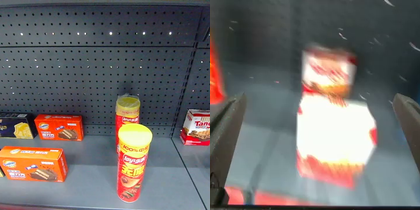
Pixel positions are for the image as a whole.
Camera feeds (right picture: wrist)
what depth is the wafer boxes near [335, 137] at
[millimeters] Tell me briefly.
Relative to the camera, the wafer boxes near [335, 137] sits at a depth of 309 mm.

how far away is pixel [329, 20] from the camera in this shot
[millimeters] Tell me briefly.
Pixel [329, 20] sits 421 mm from the camera.

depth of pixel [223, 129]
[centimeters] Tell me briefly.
Pixel [223, 129] is at a depth of 8.8 cm.

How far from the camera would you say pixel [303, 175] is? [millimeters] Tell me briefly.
The camera sees pixel [303, 175] at a depth of 351 mm.

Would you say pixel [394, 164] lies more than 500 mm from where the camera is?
no

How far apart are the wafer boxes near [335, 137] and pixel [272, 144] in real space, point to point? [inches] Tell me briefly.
The Euclidean distance from the wafer boxes near [335, 137] to pixel [272, 144] measures 5.9 in.

